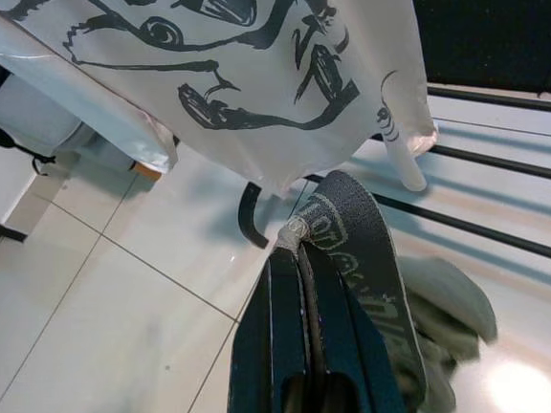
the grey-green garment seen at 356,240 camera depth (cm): 12
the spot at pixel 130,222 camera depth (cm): 110
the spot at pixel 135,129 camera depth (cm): 45
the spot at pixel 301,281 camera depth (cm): 9
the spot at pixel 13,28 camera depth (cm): 34
